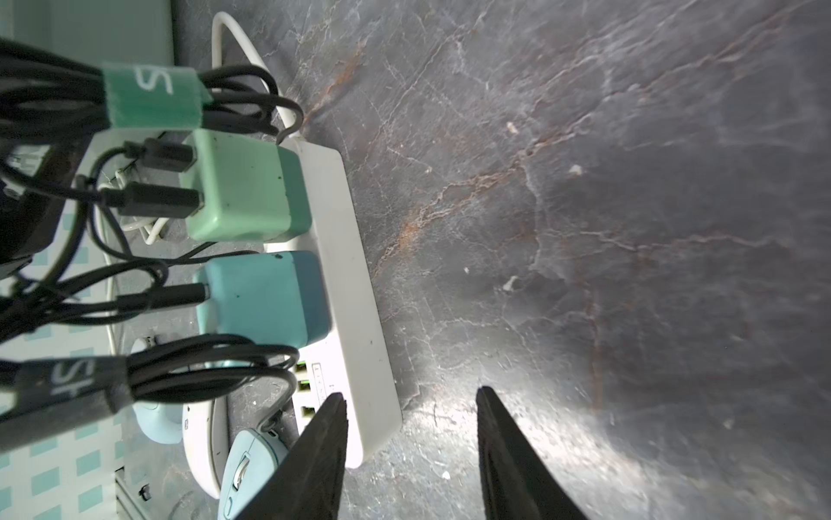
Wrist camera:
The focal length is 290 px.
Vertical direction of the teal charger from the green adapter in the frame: down
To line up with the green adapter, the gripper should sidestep left.
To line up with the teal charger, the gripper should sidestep left.
